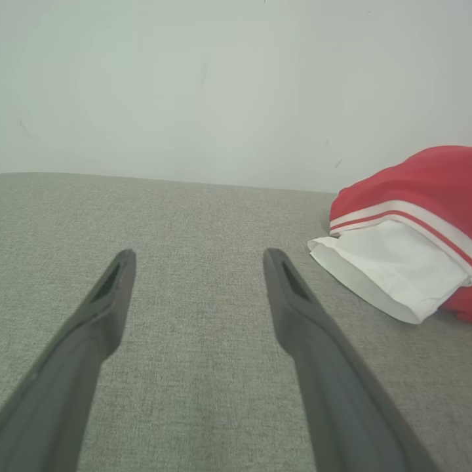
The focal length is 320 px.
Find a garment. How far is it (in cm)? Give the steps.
Position in the image: (464, 243)
Endpoints: (445, 308), (470, 147)
Size in the image = sqrt((470 - 445)**2 + (308 - 147)**2) = 163 px
True size ~ 12.1 cm
Distance from the camera = focal length * true size / size in the image = 320 * 12.1 / 163 = 23.8 cm
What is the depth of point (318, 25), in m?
0.491
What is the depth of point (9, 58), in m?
0.508
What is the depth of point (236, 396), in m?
0.184
